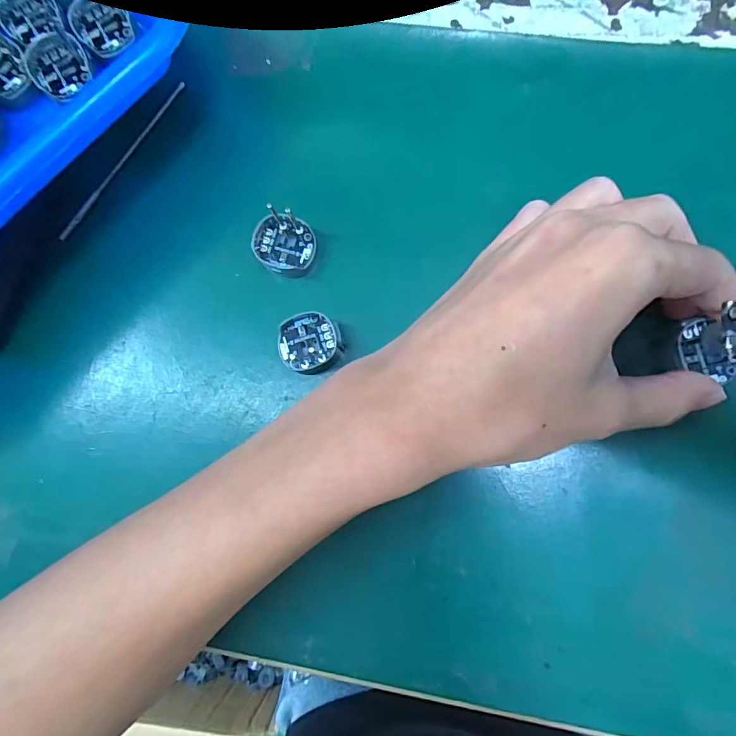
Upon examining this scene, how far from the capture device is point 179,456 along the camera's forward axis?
0.668 feet

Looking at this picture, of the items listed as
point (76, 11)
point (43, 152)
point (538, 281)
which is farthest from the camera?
point (76, 11)

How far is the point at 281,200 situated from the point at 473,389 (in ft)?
0.516

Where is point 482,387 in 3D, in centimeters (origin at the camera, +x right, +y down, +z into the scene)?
(3.5, 0.6, 13.6)

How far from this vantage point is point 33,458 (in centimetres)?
20.8

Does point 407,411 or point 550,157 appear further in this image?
point 550,157

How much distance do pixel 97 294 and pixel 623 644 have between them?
283 millimetres

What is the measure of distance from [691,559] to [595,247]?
0.134 meters

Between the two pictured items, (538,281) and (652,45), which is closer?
(538,281)

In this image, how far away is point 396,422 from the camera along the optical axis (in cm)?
14.0

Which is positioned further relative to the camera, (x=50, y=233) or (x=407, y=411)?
(x=50, y=233)

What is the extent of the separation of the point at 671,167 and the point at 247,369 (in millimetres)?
207

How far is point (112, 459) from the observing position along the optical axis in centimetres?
20.7

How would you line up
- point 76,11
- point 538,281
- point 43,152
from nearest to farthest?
point 538,281
point 43,152
point 76,11

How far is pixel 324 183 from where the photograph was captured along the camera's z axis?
0.231 m

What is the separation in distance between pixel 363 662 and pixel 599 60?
11.24 inches

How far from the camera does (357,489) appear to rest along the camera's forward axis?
0.140m

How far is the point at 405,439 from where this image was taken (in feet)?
0.456

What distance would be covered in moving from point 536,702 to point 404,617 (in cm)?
5.8

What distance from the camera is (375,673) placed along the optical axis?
187 millimetres

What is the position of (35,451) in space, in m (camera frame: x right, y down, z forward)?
(-0.155, 0.039, 0.210)

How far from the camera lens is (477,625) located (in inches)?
7.23

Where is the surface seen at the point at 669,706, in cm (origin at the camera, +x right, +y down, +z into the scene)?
(11.4, 12.8, 17.0)
